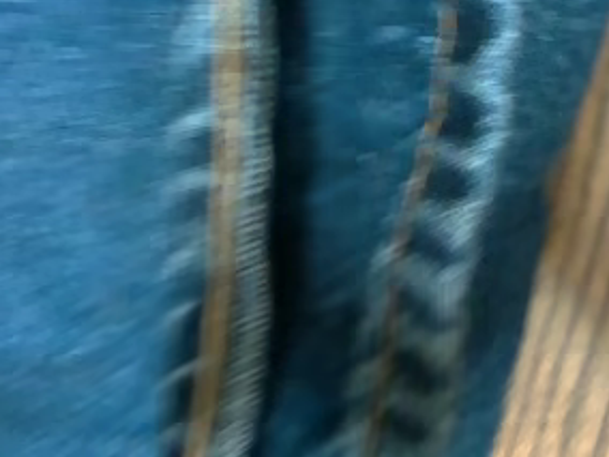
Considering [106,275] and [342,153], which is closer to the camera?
[342,153]

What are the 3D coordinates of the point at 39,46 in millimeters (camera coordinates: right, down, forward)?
(-44, -30, 120)

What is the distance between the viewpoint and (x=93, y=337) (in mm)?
139

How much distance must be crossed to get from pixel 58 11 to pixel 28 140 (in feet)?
0.08

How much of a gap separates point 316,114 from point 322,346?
0.04 metres

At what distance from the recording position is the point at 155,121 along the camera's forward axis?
120mm

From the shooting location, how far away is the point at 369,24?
0.346ft

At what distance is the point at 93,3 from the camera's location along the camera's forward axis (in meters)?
0.11

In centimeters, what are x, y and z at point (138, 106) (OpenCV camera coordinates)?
(-2.8, -2.1, 12.0)

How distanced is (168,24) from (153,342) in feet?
0.19

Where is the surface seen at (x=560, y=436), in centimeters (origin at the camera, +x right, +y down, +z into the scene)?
(5.4, 4.3, 14.0)

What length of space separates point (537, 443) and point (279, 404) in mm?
57

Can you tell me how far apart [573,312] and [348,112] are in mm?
59

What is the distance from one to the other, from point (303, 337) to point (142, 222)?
36mm

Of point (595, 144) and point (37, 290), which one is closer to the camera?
point (595, 144)

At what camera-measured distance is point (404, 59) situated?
10.7cm

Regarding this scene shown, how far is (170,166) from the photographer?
121mm

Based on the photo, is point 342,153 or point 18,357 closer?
point 342,153

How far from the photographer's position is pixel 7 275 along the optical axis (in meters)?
0.14

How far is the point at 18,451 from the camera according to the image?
0.493 ft

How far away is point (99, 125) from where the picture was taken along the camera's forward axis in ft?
0.41
